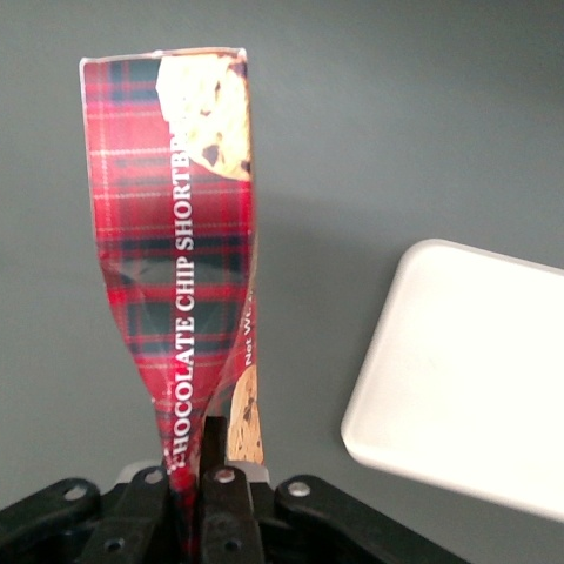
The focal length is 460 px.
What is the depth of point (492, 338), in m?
0.46
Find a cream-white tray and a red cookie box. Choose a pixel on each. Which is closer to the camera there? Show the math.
Cream-white tray: at (485, 375), depth: about 47.2 cm
Red cookie box: at (174, 235), depth: about 10.9 cm
Compare the depths: 10.9 < 47.2
Closer: red cookie box
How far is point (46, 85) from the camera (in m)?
0.47
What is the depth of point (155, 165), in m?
0.11
